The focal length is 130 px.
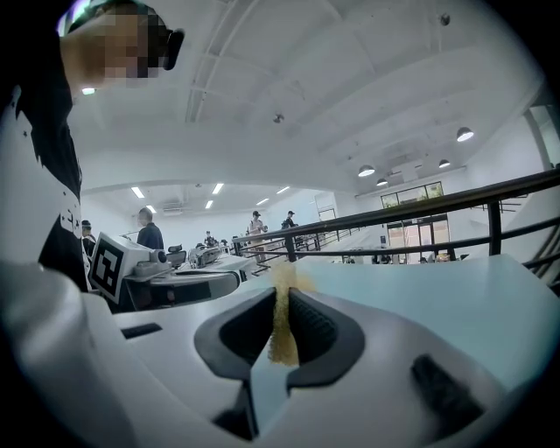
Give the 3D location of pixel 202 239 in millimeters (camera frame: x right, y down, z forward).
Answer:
(-3711, 777, 5551)

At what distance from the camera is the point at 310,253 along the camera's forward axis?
1.098 metres

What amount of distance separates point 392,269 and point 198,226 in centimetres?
678.7

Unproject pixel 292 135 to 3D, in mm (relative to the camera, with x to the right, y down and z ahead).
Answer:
(303, -2585, 3466)

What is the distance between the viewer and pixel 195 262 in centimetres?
128.3

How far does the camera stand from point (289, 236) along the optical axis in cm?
124.4

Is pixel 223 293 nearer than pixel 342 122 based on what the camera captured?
Yes

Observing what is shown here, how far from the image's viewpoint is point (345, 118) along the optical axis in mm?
2904

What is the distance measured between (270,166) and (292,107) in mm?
1534

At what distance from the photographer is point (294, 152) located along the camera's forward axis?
378.4 cm

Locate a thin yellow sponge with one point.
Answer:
(283,326)

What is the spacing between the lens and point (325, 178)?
4.815 meters

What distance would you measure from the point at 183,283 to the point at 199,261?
1.493 meters

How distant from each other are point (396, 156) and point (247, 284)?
6909mm

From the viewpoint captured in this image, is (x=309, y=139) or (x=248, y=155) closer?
(x=248, y=155)

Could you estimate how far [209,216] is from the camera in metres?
5.860

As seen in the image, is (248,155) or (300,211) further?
(300,211)

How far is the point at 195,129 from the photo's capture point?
2005mm
